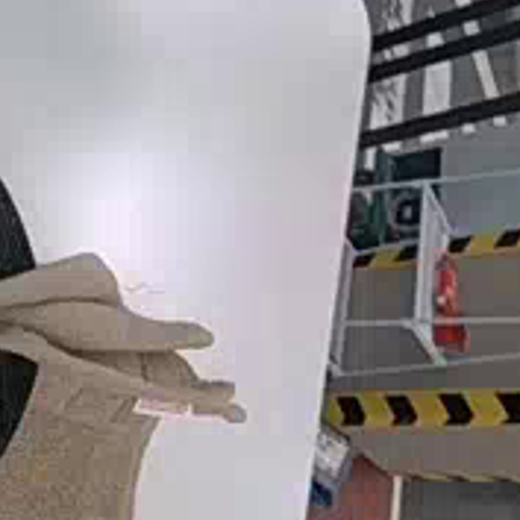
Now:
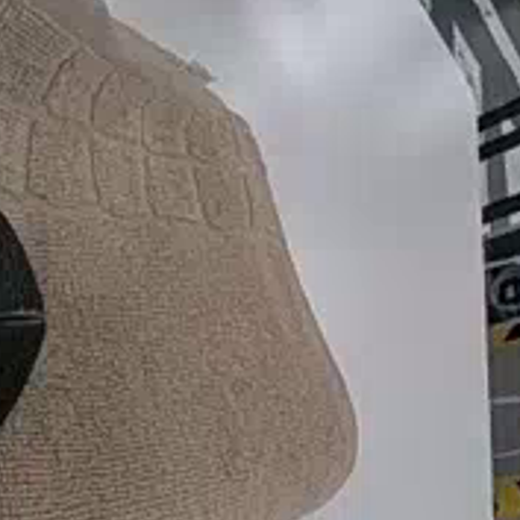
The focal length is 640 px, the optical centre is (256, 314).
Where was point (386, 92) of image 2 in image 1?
[256, 24]
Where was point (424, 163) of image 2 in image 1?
[292, 108]
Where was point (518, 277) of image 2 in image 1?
[416, 200]
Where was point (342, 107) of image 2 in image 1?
[191, 43]
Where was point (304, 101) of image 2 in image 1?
[138, 37]
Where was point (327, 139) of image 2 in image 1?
[165, 85]
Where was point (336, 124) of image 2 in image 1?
[180, 66]
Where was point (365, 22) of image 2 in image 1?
out of view
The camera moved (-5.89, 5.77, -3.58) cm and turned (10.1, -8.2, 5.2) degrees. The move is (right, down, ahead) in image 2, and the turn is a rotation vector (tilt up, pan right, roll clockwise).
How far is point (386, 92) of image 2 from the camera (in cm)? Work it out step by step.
In image 1: (256, 24)
Lens distortion: small
Without the rotation = (256, 24) rotated by (-10.1, 8.2, -5.2) degrees = (325, 147)
Shift in x = 325 - 386 = -61 px
Pixels from centre = 325 - 256 = 69 px
Depth = (focal length * move right - pixels from centre * move ahead) / shift = (640 * (-5.89) - 69 * (-3.58)) / (-61) = (-3769.6 - (-247.02)) / (-61) = -3522.58 / (-61) = 57.7 cm
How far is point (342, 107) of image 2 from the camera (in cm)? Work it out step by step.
In image 1: (191, 43)
Lens distortion: small
Without the rotation = (191, 43) rotated by (-10.1, 8.2, -5.2) degrees = (266, 172)
Shift in x = 266 - 342 = -76 px
Pixels from centre = 266 - 256 = 10 px
Depth = (focal length * move right - pixels from centre * move ahead) / shift = (640 * (-5.89) - 10 * (-3.58)) / (-76) = (-3769.6 - (-35.8)) / (-76) = -3733.8 / (-76) = 49.1 cm
